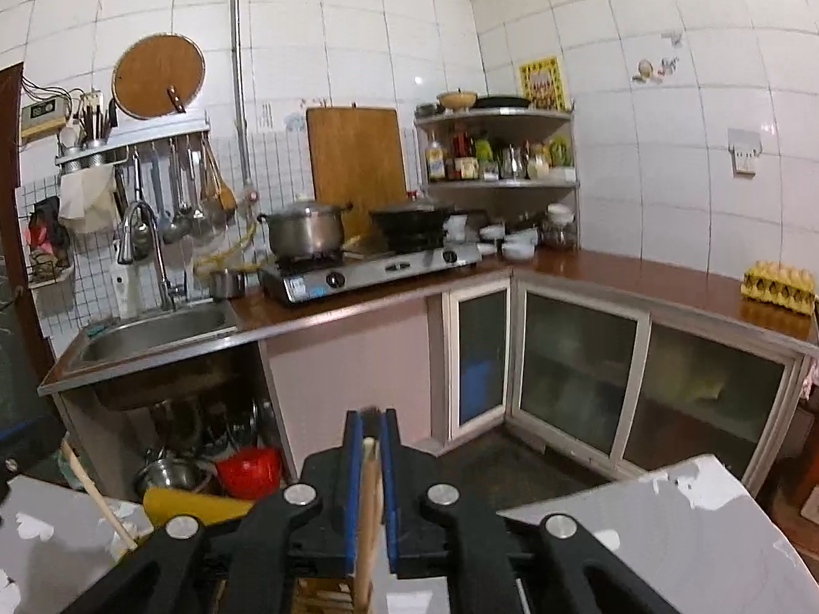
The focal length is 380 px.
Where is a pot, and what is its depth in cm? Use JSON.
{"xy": [306, 227], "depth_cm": 113.4}
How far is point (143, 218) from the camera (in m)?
1.103
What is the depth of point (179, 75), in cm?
110.8
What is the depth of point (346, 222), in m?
1.571
